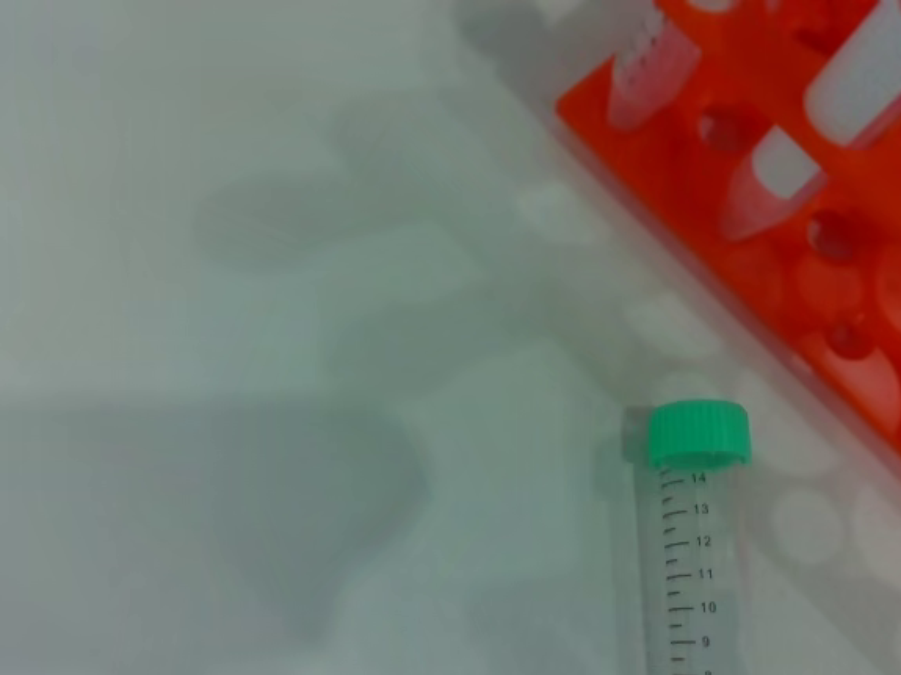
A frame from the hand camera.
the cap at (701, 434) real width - 1.9cm.
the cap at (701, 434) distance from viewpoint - 18.2cm.
